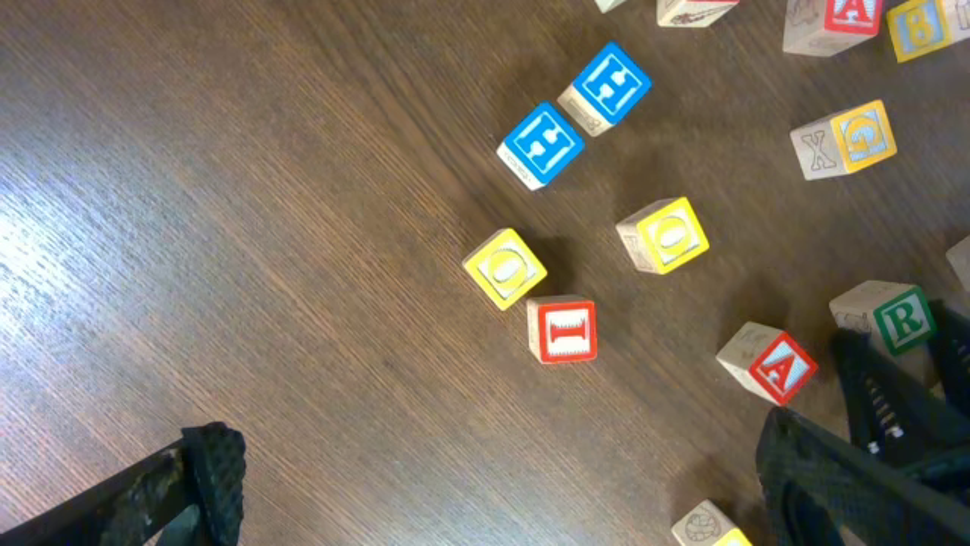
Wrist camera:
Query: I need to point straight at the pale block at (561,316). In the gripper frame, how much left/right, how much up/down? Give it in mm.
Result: 39 mm to the right, 56 mm down.
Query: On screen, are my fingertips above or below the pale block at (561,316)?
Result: Below.
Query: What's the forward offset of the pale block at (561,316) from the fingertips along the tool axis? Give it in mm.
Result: About 144 mm.
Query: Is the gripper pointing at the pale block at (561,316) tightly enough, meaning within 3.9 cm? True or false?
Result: False.
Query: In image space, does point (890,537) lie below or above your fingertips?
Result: Below.
